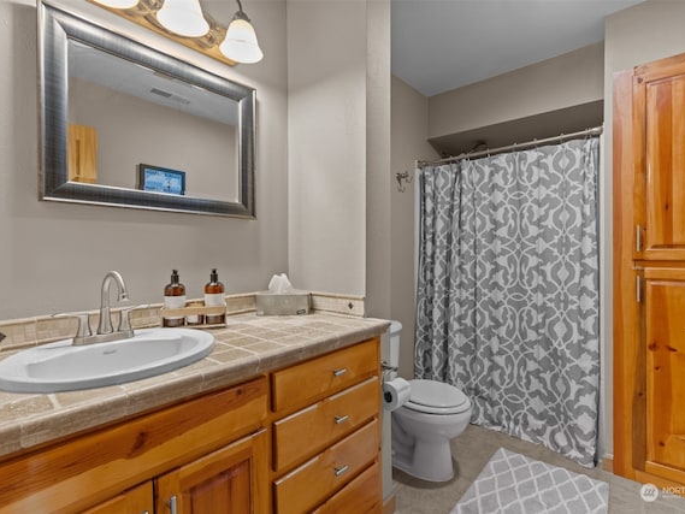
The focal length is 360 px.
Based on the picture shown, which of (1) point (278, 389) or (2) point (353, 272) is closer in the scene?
(1) point (278, 389)

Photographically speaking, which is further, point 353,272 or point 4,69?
point 353,272

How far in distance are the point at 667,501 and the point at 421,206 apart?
84.9 inches

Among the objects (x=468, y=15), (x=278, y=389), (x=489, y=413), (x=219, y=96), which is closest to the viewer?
(x=278, y=389)

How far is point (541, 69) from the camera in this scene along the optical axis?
2469mm

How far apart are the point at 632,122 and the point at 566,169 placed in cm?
38

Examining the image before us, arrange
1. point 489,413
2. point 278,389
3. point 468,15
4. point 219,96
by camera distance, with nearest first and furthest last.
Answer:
point 278,389 < point 219,96 < point 468,15 < point 489,413

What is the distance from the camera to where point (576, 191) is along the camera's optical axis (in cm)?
214

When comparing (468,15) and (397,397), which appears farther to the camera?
(468,15)

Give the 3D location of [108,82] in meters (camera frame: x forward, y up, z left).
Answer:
(1.28, 0.62, 0.82)

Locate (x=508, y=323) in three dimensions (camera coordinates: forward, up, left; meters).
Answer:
(2.41, -0.45, -1.12)

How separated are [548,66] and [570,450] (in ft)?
8.06

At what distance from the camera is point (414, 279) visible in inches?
114

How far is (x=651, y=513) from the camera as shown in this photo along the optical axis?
1.65m

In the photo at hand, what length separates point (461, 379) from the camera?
263 centimetres

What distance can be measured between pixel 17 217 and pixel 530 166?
2.56 meters

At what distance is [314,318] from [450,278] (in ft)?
4.74

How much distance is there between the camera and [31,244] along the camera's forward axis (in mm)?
1123

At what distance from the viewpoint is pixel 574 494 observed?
1.78m

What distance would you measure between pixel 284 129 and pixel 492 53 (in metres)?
1.55

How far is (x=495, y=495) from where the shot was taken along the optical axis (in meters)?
1.77

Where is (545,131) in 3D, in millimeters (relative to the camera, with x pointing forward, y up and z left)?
(2745, 958, -1559)

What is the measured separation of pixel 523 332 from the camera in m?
2.37
